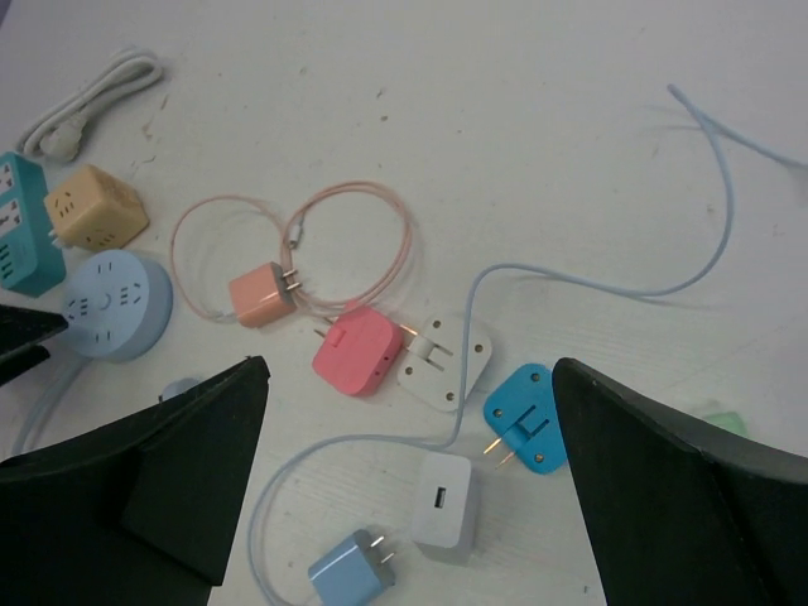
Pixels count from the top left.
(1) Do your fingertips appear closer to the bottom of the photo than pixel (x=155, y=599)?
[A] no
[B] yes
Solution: A
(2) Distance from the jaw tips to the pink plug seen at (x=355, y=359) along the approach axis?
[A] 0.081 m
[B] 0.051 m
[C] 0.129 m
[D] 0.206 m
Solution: C
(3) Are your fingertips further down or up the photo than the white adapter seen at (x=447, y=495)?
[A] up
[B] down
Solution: A
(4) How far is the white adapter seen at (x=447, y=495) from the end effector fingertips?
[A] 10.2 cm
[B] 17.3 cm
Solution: B
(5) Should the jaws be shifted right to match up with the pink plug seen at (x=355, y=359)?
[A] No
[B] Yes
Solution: A
